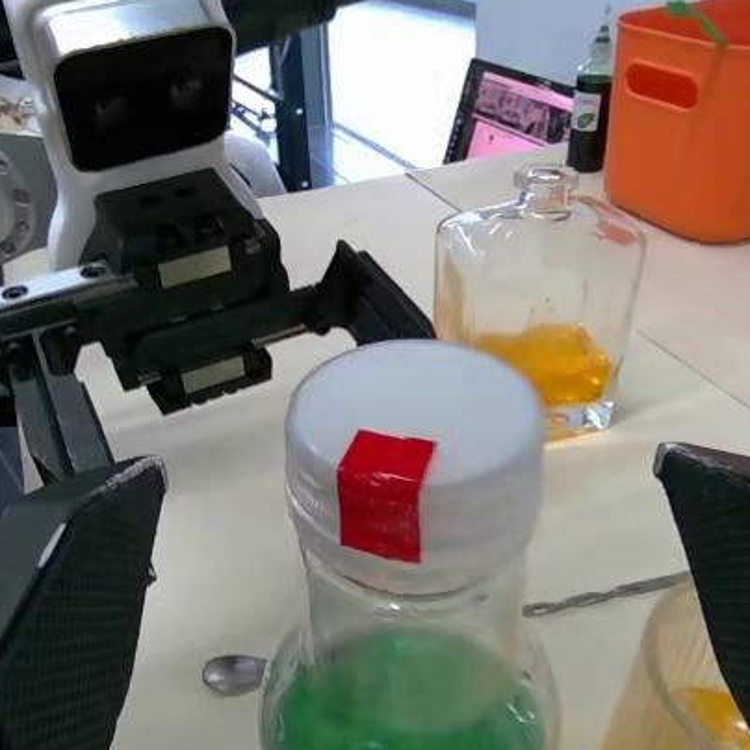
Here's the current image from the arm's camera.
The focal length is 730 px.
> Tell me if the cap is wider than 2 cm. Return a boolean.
True
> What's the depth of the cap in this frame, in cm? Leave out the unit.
9.3
